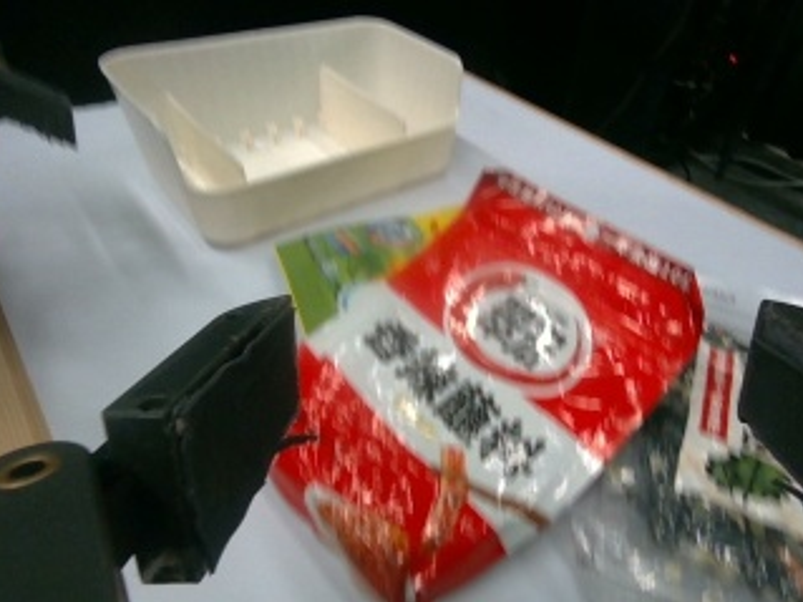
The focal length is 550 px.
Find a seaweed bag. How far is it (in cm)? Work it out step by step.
Position in the image: (494, 363)
Edges: (325, 535), (626, 234)
Apparent size = √((626 - 325)² + (535 - 234)²) = 426 px
True size ≈ 20.5 cm
Distance from the camera = focal length · true size / apparent size = 550 · 20.5 / 426 = 26.5 cm
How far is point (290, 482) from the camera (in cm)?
23.5
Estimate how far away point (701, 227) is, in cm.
45.5
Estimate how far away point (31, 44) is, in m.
1.029
